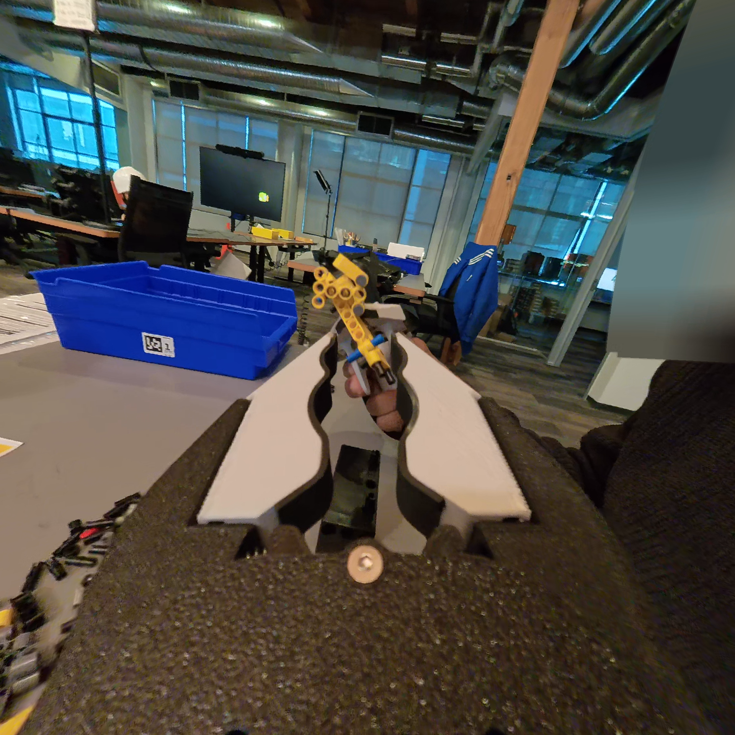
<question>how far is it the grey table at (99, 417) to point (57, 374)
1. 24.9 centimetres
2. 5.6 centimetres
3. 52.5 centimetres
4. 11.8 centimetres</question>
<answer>4</answer>
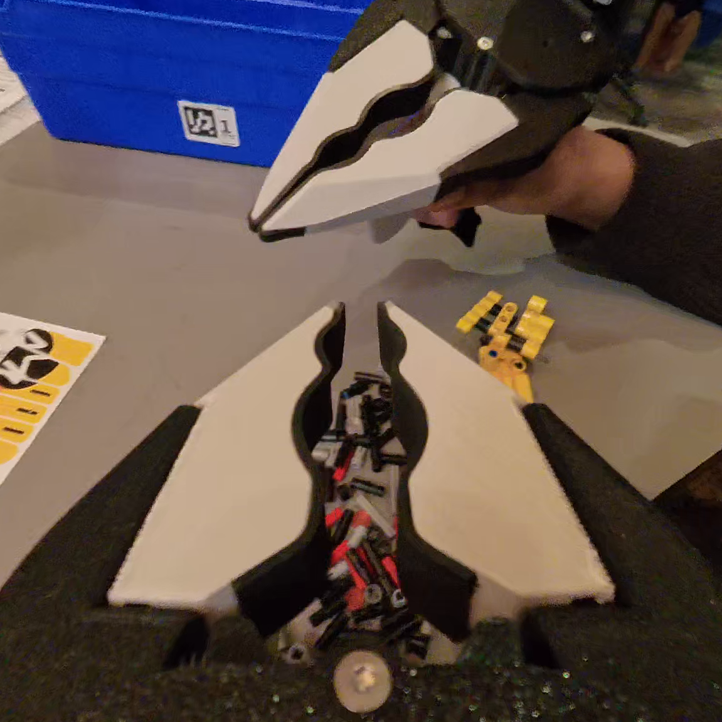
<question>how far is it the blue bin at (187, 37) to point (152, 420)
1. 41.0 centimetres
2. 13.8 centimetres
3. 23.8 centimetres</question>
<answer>3</answer>
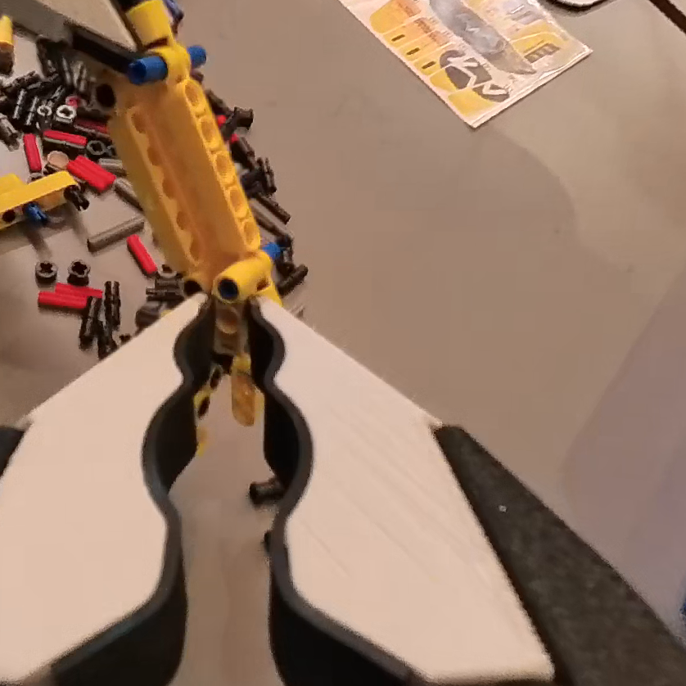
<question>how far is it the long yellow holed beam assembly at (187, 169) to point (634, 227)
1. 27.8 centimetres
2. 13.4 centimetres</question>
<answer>1</answer>
